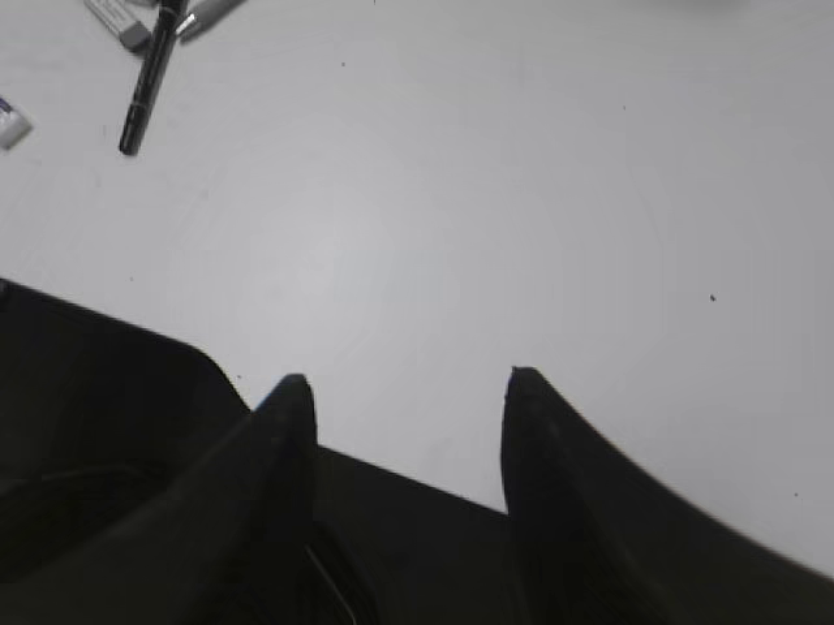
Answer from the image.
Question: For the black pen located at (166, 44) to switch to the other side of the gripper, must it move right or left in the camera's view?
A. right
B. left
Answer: A. right

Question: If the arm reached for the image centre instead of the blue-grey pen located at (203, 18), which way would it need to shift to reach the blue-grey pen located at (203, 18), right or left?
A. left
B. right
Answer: A. left

